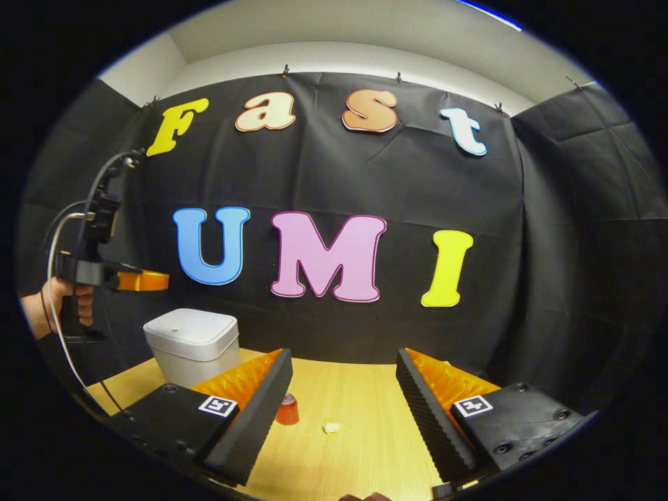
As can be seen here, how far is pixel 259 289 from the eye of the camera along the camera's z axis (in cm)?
72.9

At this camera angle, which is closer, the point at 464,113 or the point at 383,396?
the point at 383,396

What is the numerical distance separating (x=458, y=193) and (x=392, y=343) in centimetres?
66.2

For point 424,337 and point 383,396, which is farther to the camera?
point 424,337

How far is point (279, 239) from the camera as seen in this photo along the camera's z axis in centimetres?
70.6

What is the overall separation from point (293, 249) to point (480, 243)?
66.6 centimetres

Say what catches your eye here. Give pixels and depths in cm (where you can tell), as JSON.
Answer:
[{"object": "red pop can", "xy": [287, 412], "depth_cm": 37.1}, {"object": "cable", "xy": [52, 278]}, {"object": "small crumpled paper", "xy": [331, 426]}, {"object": "bin", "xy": [192, 344], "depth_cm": 35.5}]

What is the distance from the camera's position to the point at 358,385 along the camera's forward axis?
63.3cm

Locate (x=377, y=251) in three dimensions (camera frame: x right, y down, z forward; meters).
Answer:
(0.137, 0.003, 0.694)

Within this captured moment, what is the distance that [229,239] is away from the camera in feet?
2.304

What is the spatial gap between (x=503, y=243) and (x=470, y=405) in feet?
2.928

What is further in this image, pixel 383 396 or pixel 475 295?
pixel 475 295

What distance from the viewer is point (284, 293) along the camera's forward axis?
71.8 centimetres

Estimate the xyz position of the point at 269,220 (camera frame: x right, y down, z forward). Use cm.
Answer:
(-21.0, -11.0, 70.1)

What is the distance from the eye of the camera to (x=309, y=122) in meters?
0.667

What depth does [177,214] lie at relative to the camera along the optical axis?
690mm

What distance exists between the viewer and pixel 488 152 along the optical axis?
68.4cm

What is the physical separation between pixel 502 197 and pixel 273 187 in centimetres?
87.1
